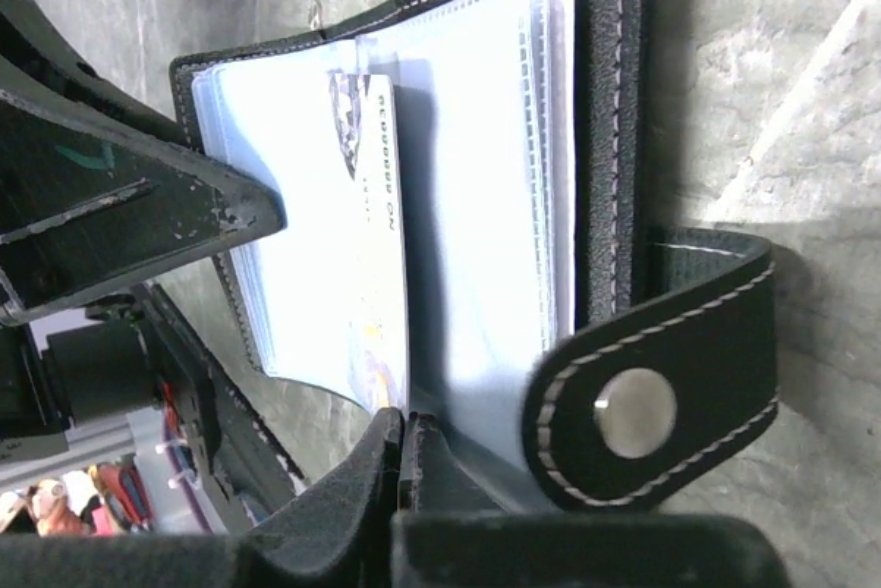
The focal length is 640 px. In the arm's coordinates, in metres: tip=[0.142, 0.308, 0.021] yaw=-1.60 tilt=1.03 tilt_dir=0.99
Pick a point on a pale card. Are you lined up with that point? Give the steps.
Pale card: at (367, 220)
Spot straight below the gripper: (458, 412)
Offset right in the picture ≈ -0.017 m
Offset up in the picture ≈ 0.046 m
Picture right, in the arm's axes = (cos(yaw), sin(yaw)) = (cos(-1.60), sin(-1.60)) = (-0.029, -1.000)
Picture up, in the arm's axes = (-sin(yaw), cos(yaw)) = (1.000, -0.029)
Move = offset right × picture right + offset up × picture up = -0.017 × (-0.029, -1.000) + 0.046 × (1.000, -0.029) = (0.046, 0.016) m
Goal = tip + move = (0.142, 0.308) + (0.046, 0.016) = (0.188, 0.324) m
Length of the move = √(0.046² + 0.016²) = 0.049 m
Lined up (within 0.02 m)? 0.049 ≥ 0.02, so no
